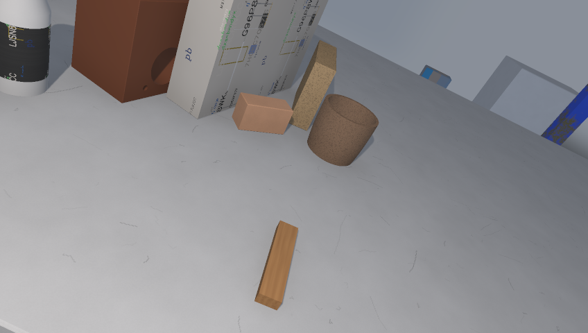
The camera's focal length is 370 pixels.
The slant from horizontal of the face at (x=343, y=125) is 89 degrees.
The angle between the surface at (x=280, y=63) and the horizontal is 90 degrees.
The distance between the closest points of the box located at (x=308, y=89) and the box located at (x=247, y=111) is 2.1 centimetres.
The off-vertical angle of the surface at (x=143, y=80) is 0 degrees.
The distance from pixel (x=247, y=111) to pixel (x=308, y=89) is 9.6 centimetres.
